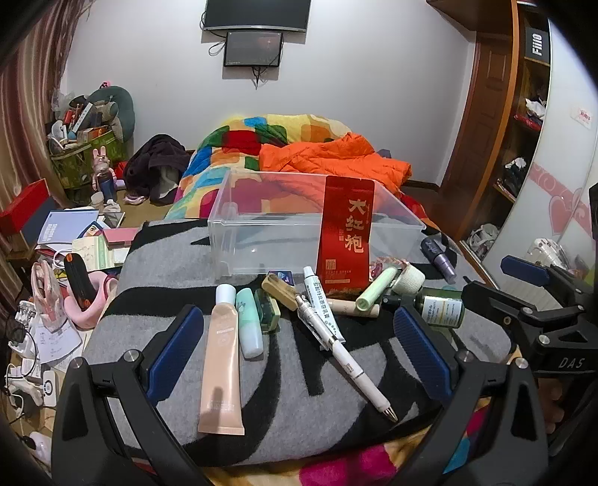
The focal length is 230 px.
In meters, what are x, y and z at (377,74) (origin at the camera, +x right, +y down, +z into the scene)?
(0.643, -1.374, 1.449)

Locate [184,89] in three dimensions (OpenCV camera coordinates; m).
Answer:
(-0.858, -1.134, 1.278)

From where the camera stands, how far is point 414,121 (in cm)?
176.7

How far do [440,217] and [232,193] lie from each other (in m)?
2.184

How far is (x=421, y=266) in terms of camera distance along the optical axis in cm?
31.5

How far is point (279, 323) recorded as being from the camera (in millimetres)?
210

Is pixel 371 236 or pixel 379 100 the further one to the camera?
pixel 379 100

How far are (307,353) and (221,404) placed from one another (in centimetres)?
8.8

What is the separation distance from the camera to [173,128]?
4.771ft

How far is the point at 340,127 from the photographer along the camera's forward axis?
3.233ft

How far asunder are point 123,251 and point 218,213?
56.4 cm

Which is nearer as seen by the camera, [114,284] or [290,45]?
[114,284]

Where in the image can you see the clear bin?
(295, 228)

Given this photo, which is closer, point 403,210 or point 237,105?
point 403,210

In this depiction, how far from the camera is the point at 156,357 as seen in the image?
0.201 ft

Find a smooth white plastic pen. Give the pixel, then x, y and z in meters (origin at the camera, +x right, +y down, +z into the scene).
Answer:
(345, 356), at (0.037, 0.093, 0.167)

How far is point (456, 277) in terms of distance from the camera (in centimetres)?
30.1

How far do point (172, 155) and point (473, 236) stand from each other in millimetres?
1889

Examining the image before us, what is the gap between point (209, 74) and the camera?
125.4cm
